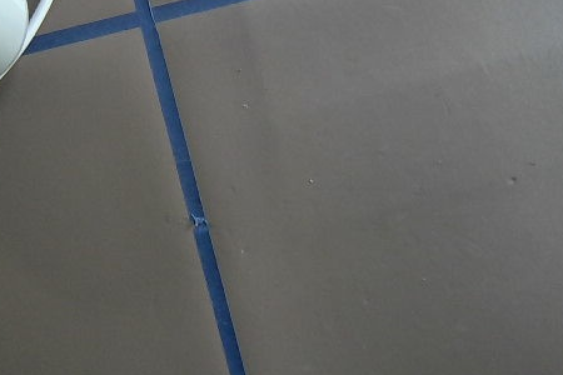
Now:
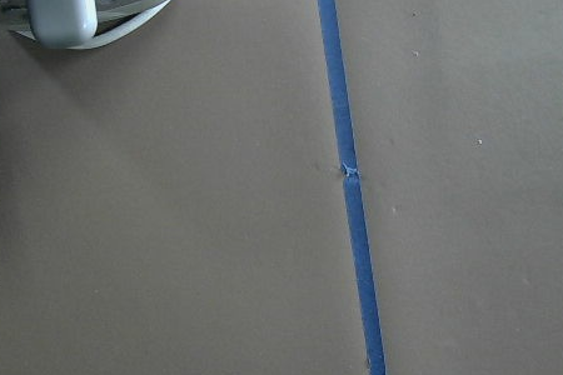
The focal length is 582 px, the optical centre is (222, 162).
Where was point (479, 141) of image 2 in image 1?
[310, 180]
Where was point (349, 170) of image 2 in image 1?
[197, 220]
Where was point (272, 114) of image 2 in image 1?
[118, 174]
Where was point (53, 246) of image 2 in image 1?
out of view
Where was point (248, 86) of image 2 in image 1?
[92, 150]
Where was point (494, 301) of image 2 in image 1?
[341, 324]
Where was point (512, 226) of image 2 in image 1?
[348, 254]
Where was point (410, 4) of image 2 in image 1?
[235, 61]
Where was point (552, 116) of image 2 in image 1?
[370, 152]
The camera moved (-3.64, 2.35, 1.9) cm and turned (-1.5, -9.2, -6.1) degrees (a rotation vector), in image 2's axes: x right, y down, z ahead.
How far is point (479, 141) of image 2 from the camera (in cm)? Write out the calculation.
Same point in image 1: (310, 180)
Lens distortion: small
With the camera's turn undone = (310, 180) rotated by (1.5, 9.2, 6.1) degrees = (407, 180)
Disparity in x = 407 − 479 = -72 px
Pixels from centre = 407 − 222 = 185 px
Depth = (focal length × move right − pixels from centre × move ahead) / disparity = (582 × (-3.64) − 185 × 1.9) / (-72) = (-2118.48 − 351.5) / (-72) = -2469.98 / (-72) = 34.3 cm
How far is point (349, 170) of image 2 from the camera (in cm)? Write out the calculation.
Same point in image 1: (197, 220)
Lens distortion: small
With the camera's turn undone = (197, 220) rotated by (1.5, 9.2, 6.1) degrees = (285, 207)
Disparity in x = 285 − 349 = -64 px
Pixels from centre = 285 − 222 = 63 px
Depth = (focal length × move right − pixels from centre × move ahead) / disparity = (582 × (-3.64) − 63 × 1.9) / (-64) = (-2118.48 − 119.7) / (-64) = -2238.18 / (-64) = 35.0 cm
